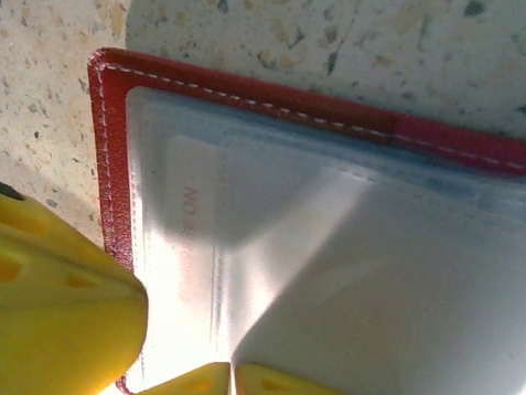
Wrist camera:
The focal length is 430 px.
**From the fingertips, how far forward (along the gripper axis) is the pale card located at <186, 220>? Use a full sentence.**
The pale card located at <186, 220> lies ahead of the gripper tips, along the gripper axis, by 0.3 in.

**side-to-side offset of the pale card located at <186, 220> from fingertips
Use a full sentence.**
For the fingers to line up with the pale card located at <186, 220>, the hand should shift 0.4 in left.

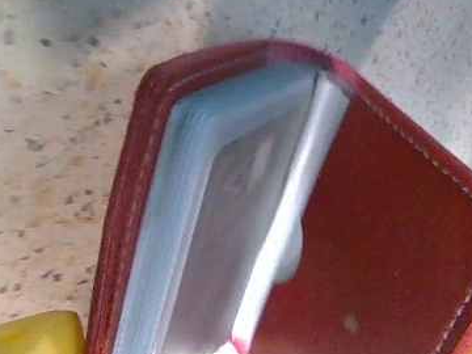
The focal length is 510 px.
**From the fingertips, how far forward (along the gripper axis) is the red card holder located at <397, 285>? Use a full sentence.**
The red card holder located at <397, 285> lies ahead of the gripper tips, along the gripper axis, by 0.4 in.

**side-to-side offset of the red card holder located at <397, 285> from fingertips
Use a full sentence.**
For the fingers to line up with the red card holder located at <397, 285>, the hand should shift 1.0 in right.

